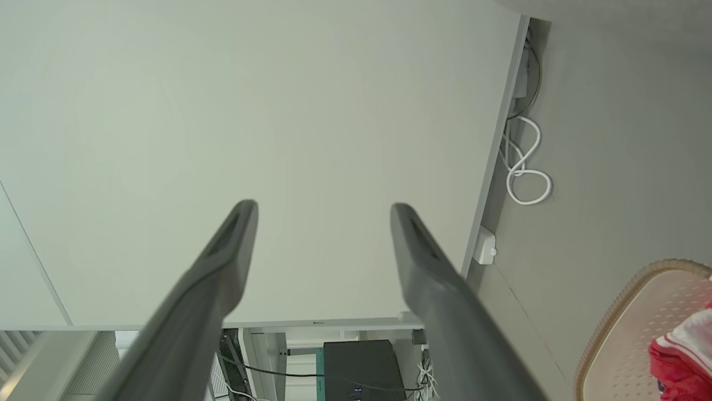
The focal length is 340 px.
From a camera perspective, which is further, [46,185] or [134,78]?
[46,185]

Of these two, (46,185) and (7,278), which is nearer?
(46,185)

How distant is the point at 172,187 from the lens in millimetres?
755

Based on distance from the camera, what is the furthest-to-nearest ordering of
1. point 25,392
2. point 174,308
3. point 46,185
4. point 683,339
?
1. point 25,392
2. point 46,185
3. point 683,339
4. point 174,308

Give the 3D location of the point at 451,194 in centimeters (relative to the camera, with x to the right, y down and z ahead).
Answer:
(23.5, -1.5, 86.5)

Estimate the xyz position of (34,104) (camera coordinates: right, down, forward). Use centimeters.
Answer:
(-65.8, -19.7, 61.5)

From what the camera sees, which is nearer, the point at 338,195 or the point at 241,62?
the point at 241,62

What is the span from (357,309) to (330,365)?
1246 millimetres

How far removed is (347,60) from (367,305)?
0.70 meters

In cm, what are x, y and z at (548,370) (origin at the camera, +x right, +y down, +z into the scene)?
(41.7, 37.0, 76.0)

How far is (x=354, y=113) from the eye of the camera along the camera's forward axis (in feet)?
2.38

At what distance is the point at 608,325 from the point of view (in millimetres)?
409

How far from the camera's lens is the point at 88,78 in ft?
2.00

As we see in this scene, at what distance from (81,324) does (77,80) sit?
2.417ft

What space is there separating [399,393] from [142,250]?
1.67 m

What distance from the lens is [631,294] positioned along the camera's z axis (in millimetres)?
380

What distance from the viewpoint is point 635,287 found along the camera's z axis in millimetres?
373

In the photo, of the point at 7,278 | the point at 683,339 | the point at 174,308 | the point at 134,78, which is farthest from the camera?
the point at 7,278

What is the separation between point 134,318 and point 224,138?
0.66 m

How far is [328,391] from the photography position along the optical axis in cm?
185.8

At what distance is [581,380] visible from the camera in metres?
0.45

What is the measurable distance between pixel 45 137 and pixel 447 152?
34.98 inches

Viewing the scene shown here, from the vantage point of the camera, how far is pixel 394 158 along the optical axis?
791 millimetres
